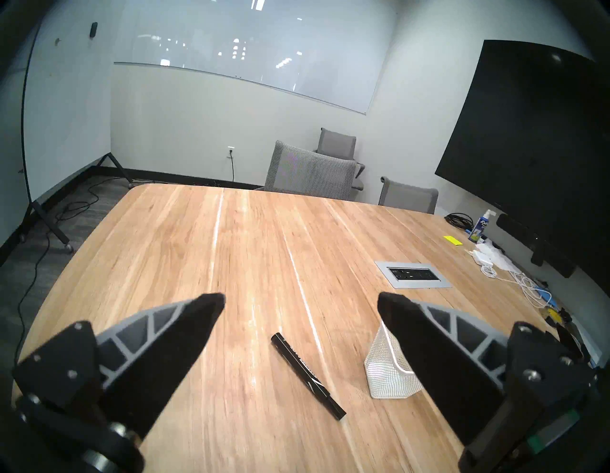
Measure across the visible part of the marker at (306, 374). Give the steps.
Physical size ≈ 16.2 cm
Endpoints: (273, 335), (341, 417)
Apparent size = √((341 - 273)² + (417 - 335)²) = 107 px
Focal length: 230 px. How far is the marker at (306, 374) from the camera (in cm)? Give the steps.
Depth = focal length × physical size / apparent size = 230 × 16.2 / 107 = 34.8 cm
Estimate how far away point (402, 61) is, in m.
2.041
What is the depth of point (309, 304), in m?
0.492
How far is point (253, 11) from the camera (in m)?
1.821
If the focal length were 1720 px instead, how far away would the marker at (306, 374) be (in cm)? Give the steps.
Depth = focal length × physical size / apparent size = 1720 × 16.2 / 107 = 260.4 cm
